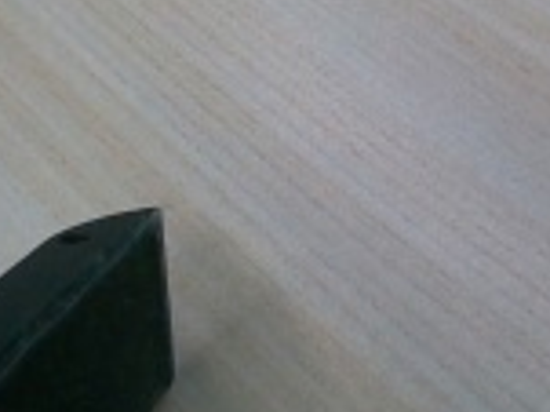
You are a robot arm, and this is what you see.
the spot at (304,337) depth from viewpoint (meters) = 0.11
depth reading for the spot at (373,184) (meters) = 0.11
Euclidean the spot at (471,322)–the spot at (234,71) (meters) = 0.05
